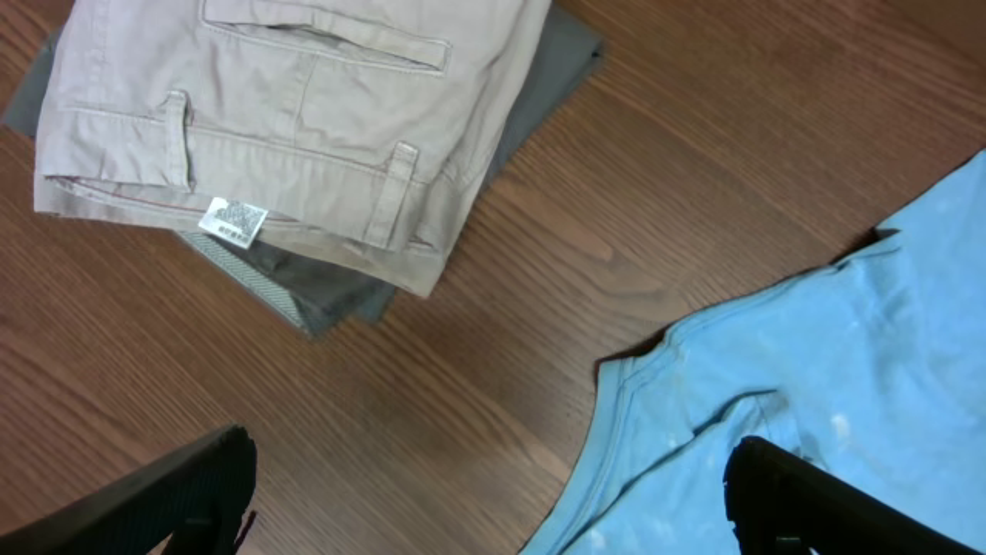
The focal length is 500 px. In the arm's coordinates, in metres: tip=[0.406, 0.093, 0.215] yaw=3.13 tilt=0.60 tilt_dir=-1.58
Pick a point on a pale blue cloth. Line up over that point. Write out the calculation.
Pale blue cloth: at (829, 364)
Spot straight below the gripper: (493, 383)
Error right in the picture: about 0.208 m
Error up in the picture: about 0.013 m
Picture right, in the arm's axes = (cos(yaw), sin(yaw)) = (cos(3.13), sin(3.13)) = (-1.000, 0.012)
Picture up, in the arm's axes = (-sin(yaw), cos(yaw)) = (-0.012, -1.000)
Move = error right * picture right + error up * picture up = 0.208 * (-1.000, 0.012) + 0.013 * (-0.012, -1.000) = (-0.208, -0.011) m
New position = tip + move = (0.406, 0.093) + (-0.208, -0.011) = (0.198, 0.082) m
Distance to move = sqrt((-0.208)^2 + (-0.011)^2) = 0.208 m
Lined up to begin with (within 0.02 m)? 0.208 >= 0.02, so no
